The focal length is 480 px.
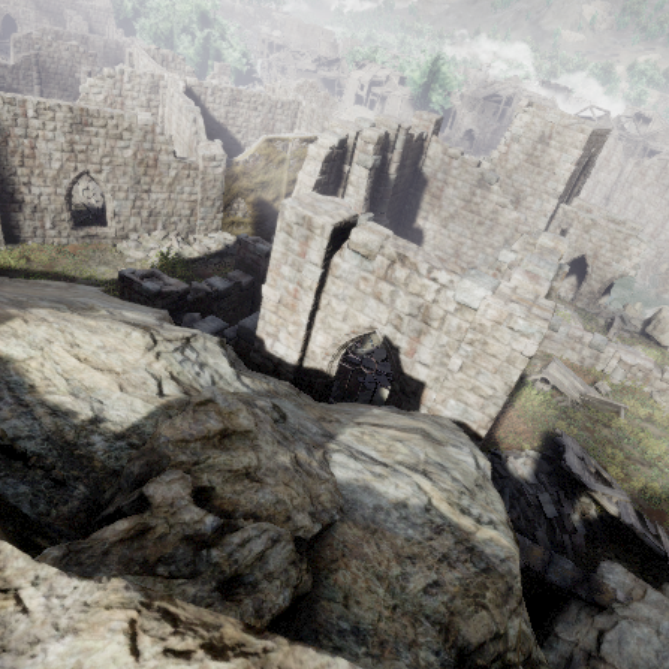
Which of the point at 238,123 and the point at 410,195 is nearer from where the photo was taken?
the point at 410,195

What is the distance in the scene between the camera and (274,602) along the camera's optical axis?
350 centimetres

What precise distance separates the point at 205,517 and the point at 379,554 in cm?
174

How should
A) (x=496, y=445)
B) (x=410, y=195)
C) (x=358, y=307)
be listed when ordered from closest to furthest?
(x=358, y=307)
(x=496, y=445)
(x=410, y=195)

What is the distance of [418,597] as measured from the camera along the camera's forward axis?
13.8 ft

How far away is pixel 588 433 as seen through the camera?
1820 centimetres

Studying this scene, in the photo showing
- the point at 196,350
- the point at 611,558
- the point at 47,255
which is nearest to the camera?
the point at 196,350

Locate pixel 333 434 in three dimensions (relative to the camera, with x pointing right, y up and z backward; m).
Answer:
(0.00, -1.26, -5.98)

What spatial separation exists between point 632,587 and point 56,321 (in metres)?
13.6

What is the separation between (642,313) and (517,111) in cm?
1901

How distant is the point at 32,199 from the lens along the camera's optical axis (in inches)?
910

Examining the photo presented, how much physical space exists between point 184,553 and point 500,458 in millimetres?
14088

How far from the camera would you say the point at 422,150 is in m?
27.4

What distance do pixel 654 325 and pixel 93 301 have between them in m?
28.9

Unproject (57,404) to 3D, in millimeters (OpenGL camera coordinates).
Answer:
(-2888, -744, -5223)

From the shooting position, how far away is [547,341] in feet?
76.1

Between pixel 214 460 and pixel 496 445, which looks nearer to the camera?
pixel 214 460

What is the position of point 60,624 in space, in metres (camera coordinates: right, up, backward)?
(-0.97, -1.04, -1.75)

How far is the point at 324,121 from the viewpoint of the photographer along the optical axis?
1322 inches

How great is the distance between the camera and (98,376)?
18.8ft

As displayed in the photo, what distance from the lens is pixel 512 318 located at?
871cm

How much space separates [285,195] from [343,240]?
18664 mm

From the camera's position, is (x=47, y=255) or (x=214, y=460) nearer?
(x=214, y=460)
